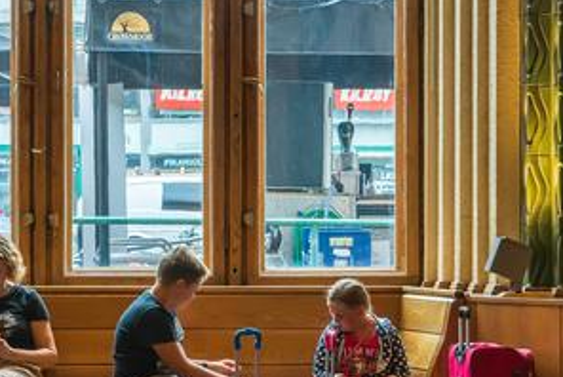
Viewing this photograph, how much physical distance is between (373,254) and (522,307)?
139cm

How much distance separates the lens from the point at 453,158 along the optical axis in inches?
313

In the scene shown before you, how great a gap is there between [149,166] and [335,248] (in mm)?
1002

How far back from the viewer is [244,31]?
8297 millimetres

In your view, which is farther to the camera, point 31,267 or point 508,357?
point 31,267

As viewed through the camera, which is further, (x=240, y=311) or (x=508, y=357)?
(x=240, y=311)

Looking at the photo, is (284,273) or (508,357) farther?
(284,273)

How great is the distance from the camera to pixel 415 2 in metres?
8.35

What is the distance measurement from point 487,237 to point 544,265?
1.37ft

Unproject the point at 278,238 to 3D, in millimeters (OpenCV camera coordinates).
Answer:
(-14, 248, 8324)

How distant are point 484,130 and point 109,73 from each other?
6.15 ft

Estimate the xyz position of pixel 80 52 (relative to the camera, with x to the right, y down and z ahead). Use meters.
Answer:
(-0.98, -0.66, 8.24)

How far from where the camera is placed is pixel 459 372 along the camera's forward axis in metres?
6.89

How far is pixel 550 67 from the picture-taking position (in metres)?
7.32

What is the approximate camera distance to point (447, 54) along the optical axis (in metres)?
8.03

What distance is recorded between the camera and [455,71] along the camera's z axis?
7.93m

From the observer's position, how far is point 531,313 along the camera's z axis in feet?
23.1

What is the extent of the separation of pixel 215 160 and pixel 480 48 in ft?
4.67

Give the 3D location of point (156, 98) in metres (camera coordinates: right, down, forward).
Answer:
(-0.61, -0.44, 8.29)

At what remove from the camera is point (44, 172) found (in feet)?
26.8

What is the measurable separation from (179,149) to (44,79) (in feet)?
2.43
